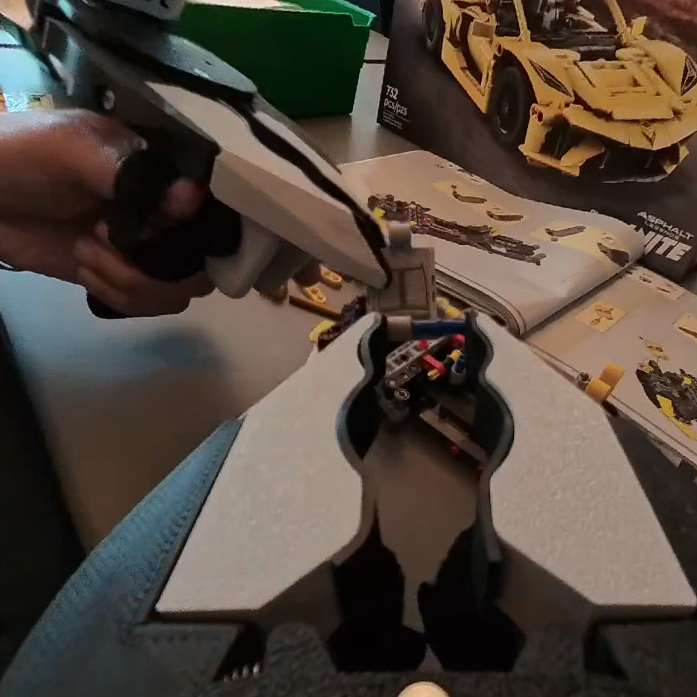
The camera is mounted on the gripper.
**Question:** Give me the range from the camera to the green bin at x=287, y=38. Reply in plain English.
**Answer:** 512 mm or so.

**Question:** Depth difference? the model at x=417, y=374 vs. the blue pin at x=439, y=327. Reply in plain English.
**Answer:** Around 99 mm, I think.

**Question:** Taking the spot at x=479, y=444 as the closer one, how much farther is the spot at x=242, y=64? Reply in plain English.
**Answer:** I'd say 268 mm.

